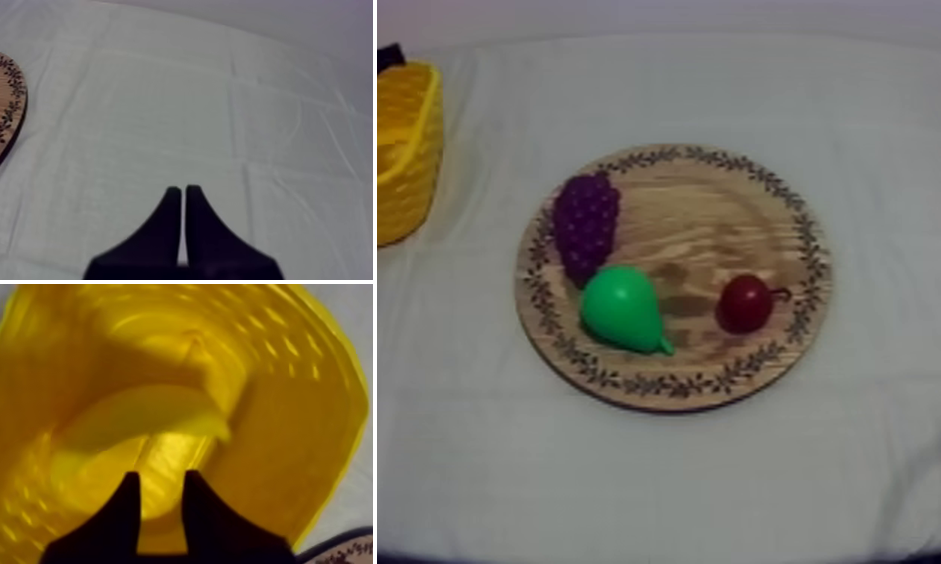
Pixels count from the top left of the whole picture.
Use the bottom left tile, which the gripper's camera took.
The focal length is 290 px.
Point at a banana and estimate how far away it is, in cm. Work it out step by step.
Pixel: (138, 422)
Endpoints: (51, 459), (214, 402)
Size in pixels = sqrt((214 - 51)^2 + (459 - 402)^2) = 173 px
True size ≈ 13.6 cm
Depth = focal length * true size / size in pixels = 290 * 13.6 / 173 = 22.8 cm
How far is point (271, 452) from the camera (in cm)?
18.7
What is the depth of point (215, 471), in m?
0.228
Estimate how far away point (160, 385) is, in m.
0.221
